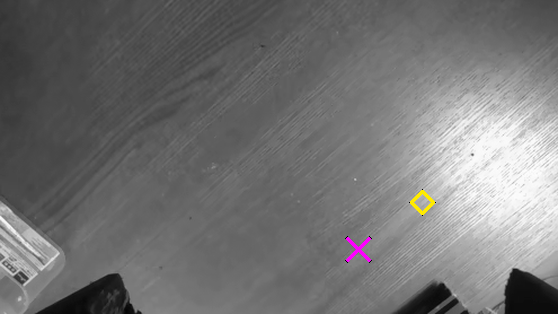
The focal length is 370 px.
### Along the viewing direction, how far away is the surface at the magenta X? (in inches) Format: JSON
{"answer_in": 14.7}

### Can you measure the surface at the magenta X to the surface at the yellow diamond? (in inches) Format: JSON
{"answer_in": 3.1}

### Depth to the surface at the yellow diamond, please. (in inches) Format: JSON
{"answer_in": 14.2}

